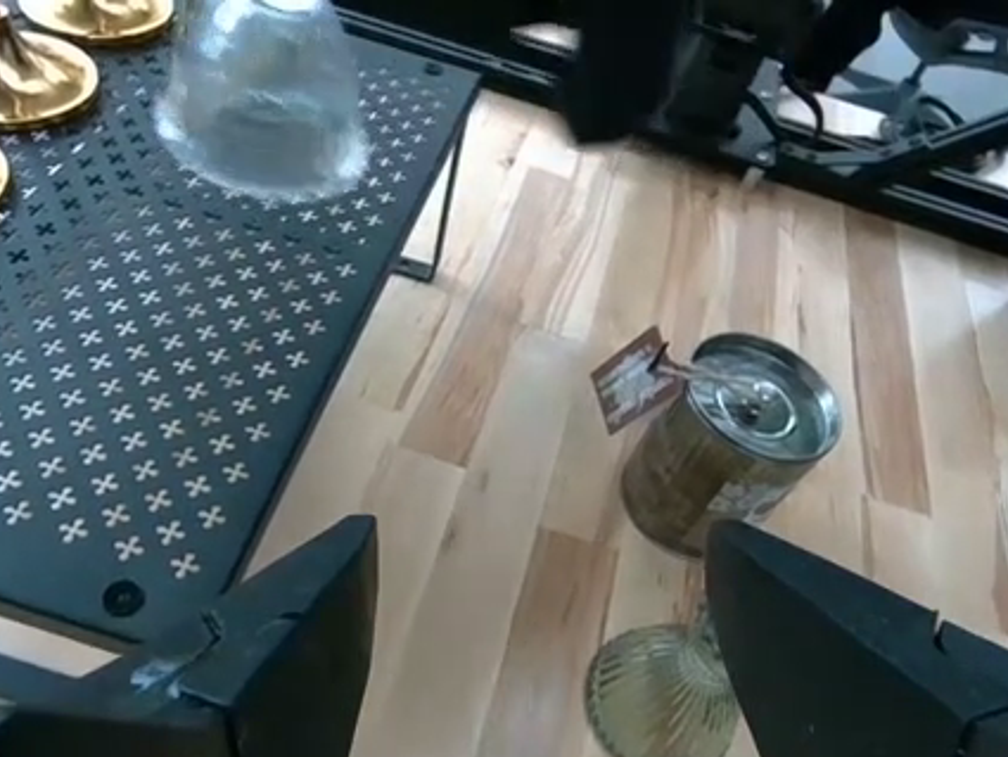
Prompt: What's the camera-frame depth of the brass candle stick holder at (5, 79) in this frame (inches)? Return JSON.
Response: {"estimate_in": 11.8}

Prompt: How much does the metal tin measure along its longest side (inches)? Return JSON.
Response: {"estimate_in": 4.5}

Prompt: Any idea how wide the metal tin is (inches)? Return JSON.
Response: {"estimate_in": 2.6}

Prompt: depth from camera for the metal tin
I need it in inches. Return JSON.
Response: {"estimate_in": 13.3}

